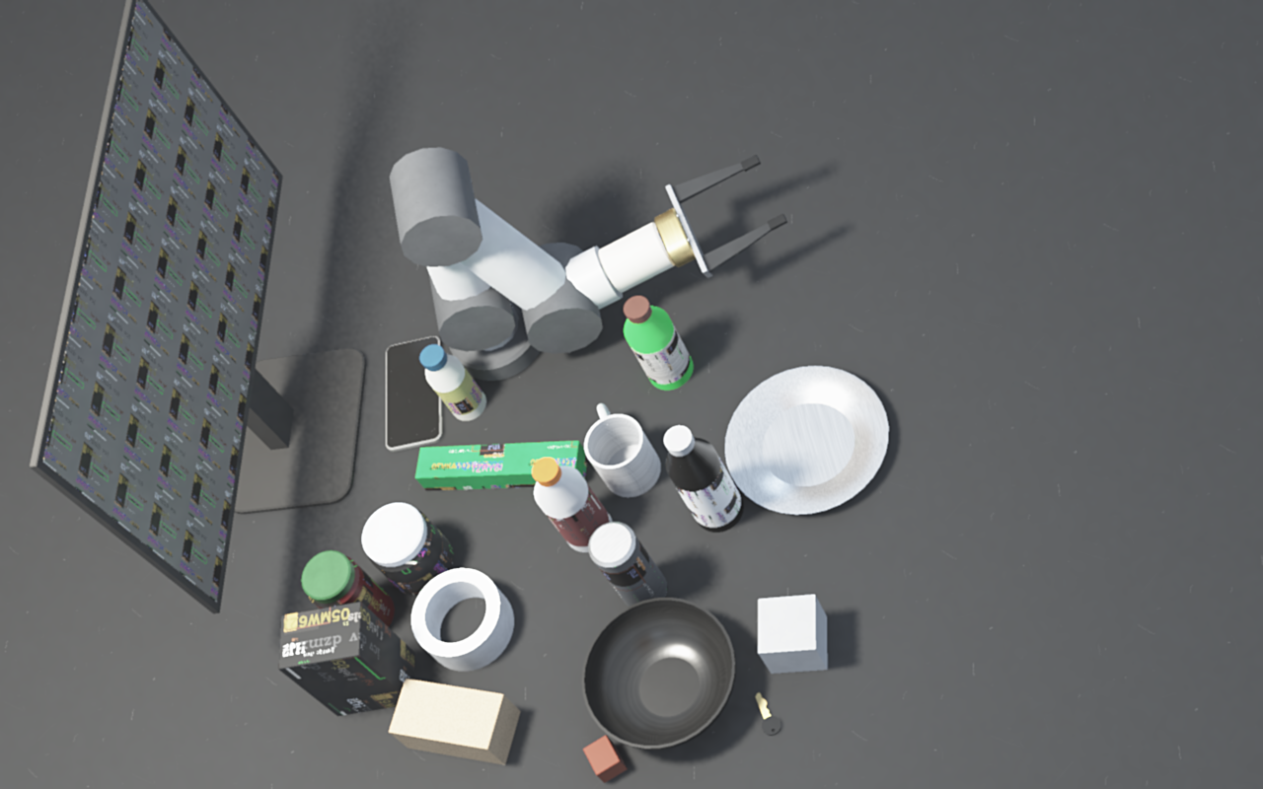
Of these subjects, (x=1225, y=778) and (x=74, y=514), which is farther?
(x=74, y=514)

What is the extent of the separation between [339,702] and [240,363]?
1.388 ft

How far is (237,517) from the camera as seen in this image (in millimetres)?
2316

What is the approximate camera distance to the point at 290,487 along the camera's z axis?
2.302 meters

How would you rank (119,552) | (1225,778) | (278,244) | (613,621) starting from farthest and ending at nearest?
(278,244) > (119,552) > (613,621) > (1225,778)

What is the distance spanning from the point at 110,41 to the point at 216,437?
0.948 meters

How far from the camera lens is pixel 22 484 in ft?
8.012

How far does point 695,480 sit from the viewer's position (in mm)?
2003

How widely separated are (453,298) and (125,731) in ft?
2.125

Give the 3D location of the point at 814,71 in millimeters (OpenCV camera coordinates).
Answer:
(236, -416, 2391)

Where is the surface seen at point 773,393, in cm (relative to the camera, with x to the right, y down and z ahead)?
(16.5, -0.2, 216.3)

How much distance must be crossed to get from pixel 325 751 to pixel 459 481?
13.76 inches

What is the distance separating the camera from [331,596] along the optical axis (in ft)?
6.791

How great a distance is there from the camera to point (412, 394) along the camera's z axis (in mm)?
2318

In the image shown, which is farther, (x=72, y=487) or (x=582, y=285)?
(x=582, y=285)

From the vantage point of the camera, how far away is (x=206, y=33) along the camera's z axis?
2759 millimetres

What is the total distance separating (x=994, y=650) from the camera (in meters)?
1.950

